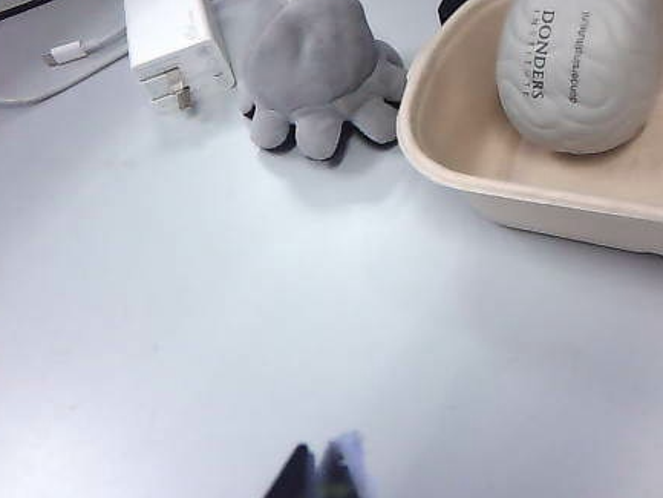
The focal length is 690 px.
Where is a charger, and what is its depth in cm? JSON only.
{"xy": [176, 48], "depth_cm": 34.0}
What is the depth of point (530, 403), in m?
0.222
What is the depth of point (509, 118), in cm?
26.9
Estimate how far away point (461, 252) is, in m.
0.266
